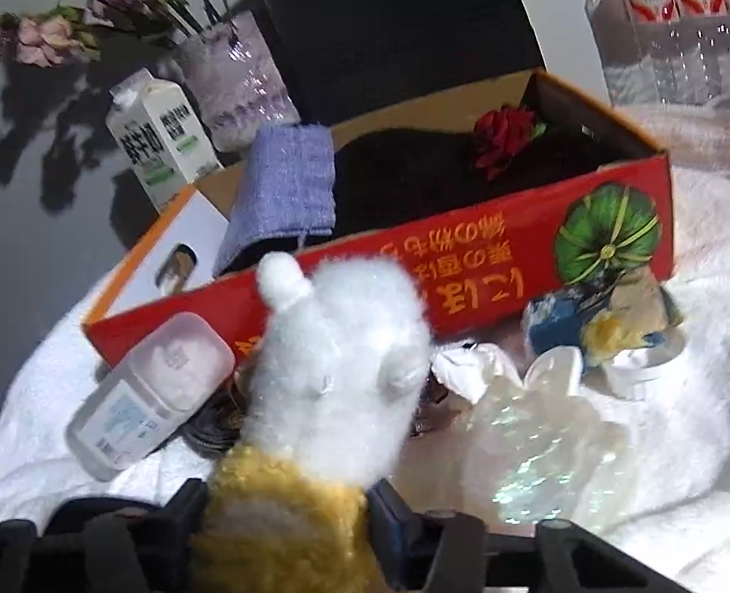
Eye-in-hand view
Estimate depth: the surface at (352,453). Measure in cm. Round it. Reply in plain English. From the viewpoint of this photo, the surface at (352,453) is 12 centimeters away.
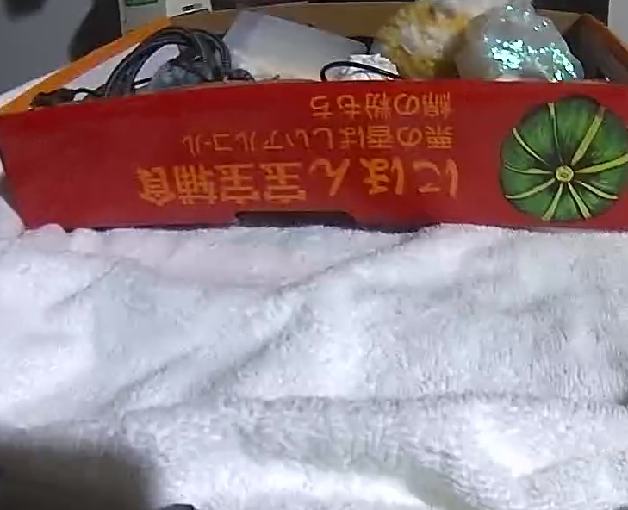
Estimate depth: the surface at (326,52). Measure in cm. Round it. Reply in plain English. From the viewpoint of this photo, the surface at (326,52) is 36 centimeters away.
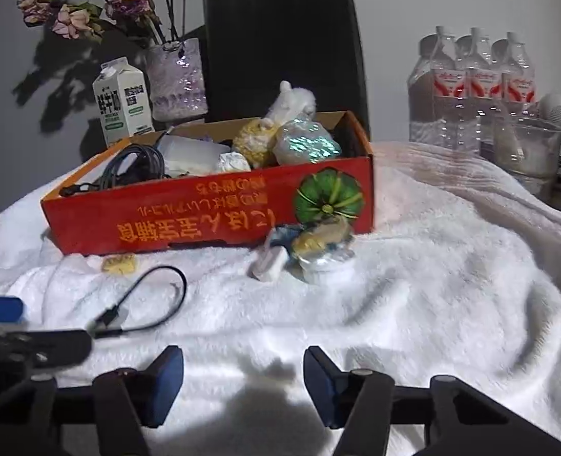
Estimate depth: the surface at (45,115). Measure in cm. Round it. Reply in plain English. From the viewpoint of this photo, the surface at (45,115) is 91 centimeters away.
